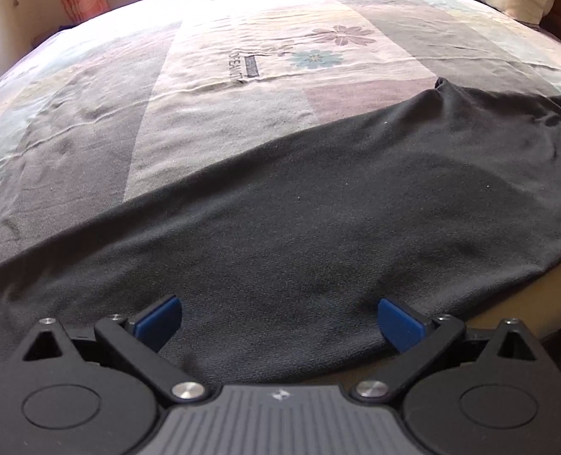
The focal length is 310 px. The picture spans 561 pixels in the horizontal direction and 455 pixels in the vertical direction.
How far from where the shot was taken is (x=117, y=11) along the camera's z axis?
96.9cm

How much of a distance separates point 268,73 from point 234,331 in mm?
297

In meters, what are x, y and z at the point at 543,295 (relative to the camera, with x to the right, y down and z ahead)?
(0.173, 0.045, 0.148)

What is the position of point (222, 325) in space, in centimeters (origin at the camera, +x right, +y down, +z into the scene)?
(-3.1, 5.1, 15.7)

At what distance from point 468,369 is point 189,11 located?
0.837 metres

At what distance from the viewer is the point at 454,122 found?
0.237 meters

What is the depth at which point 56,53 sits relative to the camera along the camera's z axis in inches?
26.51

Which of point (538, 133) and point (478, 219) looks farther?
point (538, 133)

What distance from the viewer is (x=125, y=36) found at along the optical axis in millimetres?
563

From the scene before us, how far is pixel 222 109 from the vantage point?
0.952ft

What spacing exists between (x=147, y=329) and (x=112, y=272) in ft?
0.332

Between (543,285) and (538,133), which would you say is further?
(538,133)

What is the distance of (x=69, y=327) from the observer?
6.37 inches

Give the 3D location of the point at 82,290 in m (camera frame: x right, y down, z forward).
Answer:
(-0.132, 0.042, 0.175)

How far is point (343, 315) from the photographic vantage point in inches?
6.05

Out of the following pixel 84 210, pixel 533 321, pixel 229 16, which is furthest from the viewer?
pixel 229 16

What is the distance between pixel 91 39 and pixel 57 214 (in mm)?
766

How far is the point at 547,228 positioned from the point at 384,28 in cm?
42.3

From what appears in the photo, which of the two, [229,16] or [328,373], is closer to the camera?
[328,373]

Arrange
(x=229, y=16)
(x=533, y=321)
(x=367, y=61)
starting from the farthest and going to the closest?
(x=229, y=16), (x=367, y=61), (x=533, y=321)

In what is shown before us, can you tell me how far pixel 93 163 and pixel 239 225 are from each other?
0.186 metres

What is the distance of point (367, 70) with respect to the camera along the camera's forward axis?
33.0 cm

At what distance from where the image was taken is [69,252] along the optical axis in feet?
0.628
